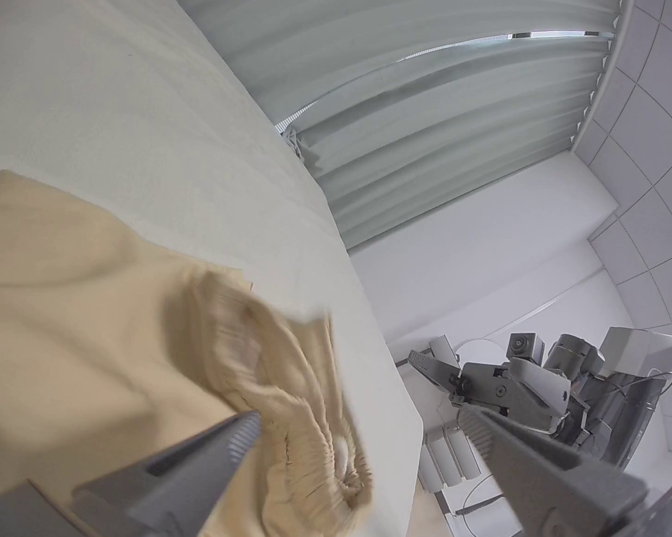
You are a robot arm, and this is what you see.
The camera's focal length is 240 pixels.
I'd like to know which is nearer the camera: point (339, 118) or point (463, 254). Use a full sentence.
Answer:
Of point (339, 118) and point (463, 254), the shallower in depth is point (339, 118).
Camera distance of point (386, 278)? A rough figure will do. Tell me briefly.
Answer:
Point (386, 278) appears at a camera distance of 205cm.
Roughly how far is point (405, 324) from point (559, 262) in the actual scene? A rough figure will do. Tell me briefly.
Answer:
Measured point to point, point (405, 324) and point (559, 262) are 203cm apart.
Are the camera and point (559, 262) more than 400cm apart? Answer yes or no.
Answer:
no
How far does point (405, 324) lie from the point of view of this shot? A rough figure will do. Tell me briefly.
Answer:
The camera's distance to point (405, 324) comes out to 198cm.
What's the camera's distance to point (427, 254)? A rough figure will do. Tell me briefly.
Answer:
Along the camera's viewing axis, point (427, 254) is 198cm out.
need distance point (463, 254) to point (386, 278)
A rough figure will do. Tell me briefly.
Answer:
The estimated distance from point (386, 278) to point (463, 254) is 70cm.
